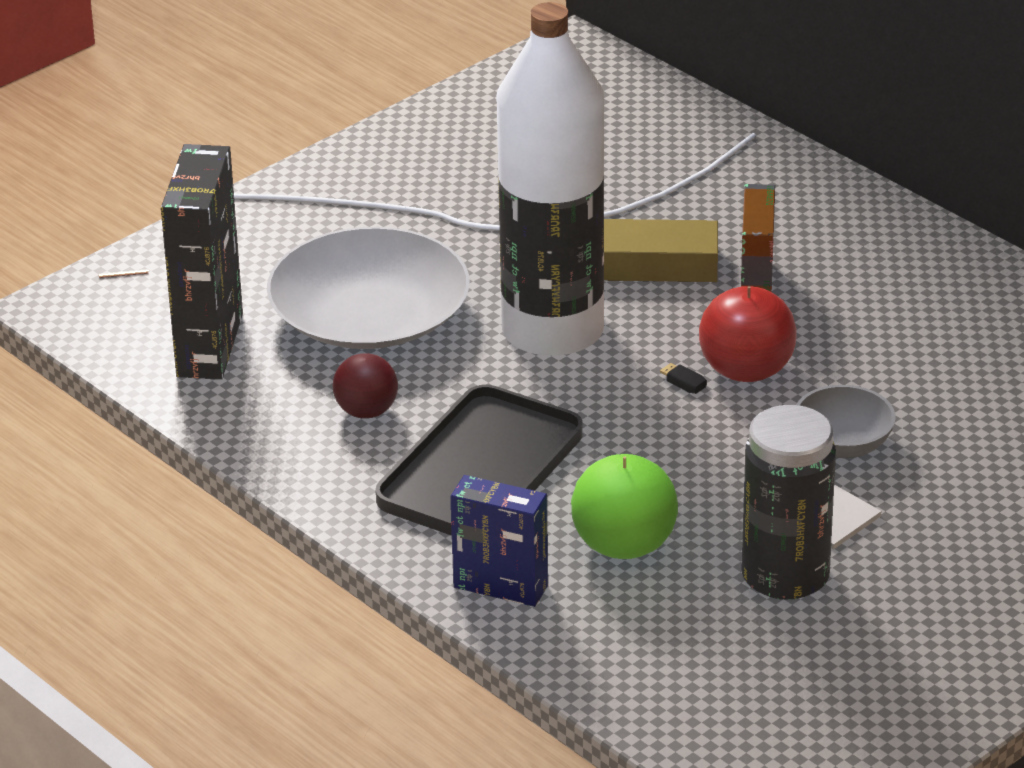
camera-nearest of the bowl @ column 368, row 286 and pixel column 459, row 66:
the bowl @ column 368, row 286
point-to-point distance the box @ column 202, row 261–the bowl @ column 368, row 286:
0.22 metres
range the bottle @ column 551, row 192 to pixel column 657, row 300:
0.21 metres
